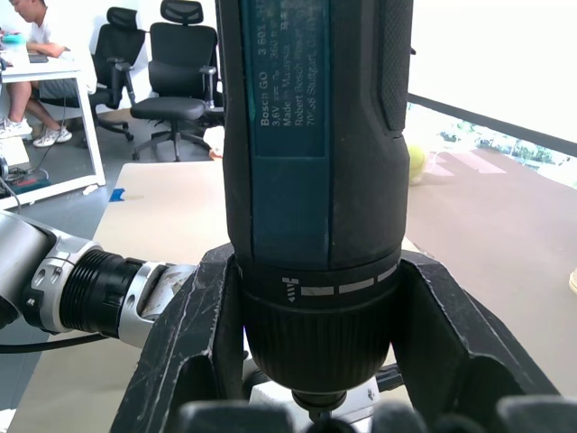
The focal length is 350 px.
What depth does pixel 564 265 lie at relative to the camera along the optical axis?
1.413 ft

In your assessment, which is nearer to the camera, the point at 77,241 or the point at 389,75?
the point at 389,75

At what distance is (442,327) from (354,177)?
3.1 cm

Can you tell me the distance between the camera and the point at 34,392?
25.7cm

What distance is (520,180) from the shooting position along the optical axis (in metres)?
0.656

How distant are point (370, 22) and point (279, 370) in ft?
0.244

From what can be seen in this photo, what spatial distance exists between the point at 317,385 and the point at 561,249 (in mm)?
520

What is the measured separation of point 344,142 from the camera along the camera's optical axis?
0.062 meters

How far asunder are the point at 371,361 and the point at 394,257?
0.026 m

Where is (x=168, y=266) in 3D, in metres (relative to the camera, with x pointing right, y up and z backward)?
(-0.085, -0.038, -0.249)

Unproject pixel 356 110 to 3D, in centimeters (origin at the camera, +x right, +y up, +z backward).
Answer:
(1.2, 1.8, -6.1)

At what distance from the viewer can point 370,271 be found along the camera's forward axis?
70 millimetres

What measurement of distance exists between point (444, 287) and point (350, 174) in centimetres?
3.0

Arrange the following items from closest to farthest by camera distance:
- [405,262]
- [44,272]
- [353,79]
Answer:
[353,79], [405,262], [44,272]

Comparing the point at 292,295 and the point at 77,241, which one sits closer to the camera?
the point at 292,295

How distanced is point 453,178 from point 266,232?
67.6 centimetres

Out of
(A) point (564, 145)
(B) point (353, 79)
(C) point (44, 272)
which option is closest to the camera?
(B) point (353, 79)

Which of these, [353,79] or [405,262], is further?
[405,262]

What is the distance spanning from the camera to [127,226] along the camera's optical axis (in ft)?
1.476

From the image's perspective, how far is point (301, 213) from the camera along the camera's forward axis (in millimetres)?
66

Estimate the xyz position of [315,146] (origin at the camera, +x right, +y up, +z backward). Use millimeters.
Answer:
(5, 12, -63)

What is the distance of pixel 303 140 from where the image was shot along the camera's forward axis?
0.063 metres

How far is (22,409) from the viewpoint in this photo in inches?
9.64
